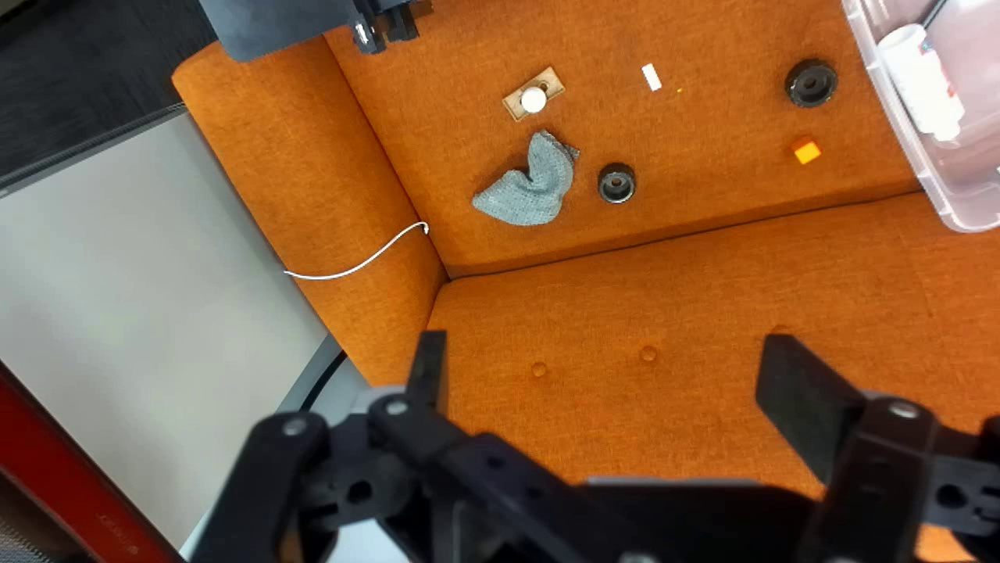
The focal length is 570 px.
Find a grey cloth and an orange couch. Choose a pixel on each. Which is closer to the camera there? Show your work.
Grey cloth: pixel (534, 183), depth ≈ 91.5 cm
Orange couch: pixel (626, 421), depth ≈ 82.5 cm
Compare the depths: 82.5 < 91.5
Closer to the camera: orange couch
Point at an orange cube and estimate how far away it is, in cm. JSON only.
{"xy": [806, 149], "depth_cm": 84.8}
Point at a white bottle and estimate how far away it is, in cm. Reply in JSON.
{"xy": [922, 83], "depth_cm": 75.1}
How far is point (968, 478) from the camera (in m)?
0.112
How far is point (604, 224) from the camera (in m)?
1.011
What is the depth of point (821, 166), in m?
0.882
